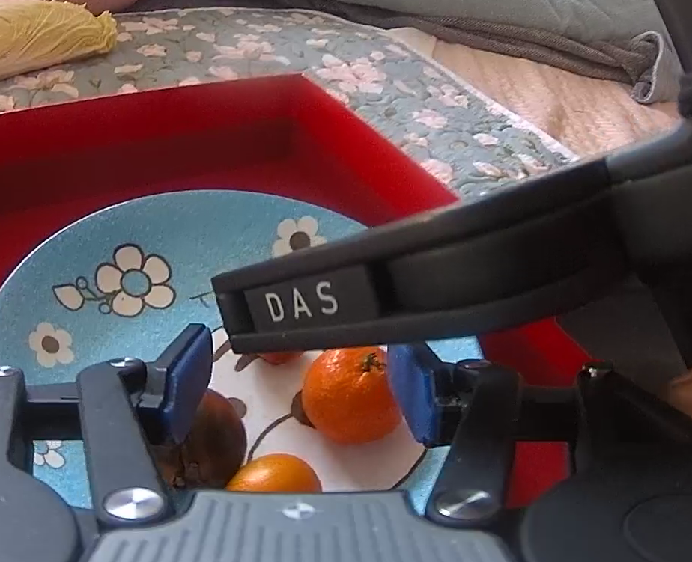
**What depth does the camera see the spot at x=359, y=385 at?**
It's roughly 0.205 m from the lens.

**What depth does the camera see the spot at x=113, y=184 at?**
It's roughly 0.310 m from the lens.

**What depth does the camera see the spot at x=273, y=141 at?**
It's roughly 0.358 m from the lens.

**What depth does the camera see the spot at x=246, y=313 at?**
It's roughly 0.121 m from the lens.

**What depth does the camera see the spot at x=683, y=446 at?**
It's roughly 0.070 m from the lens.

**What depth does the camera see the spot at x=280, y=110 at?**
It's roughly 0.349 m from the lens.

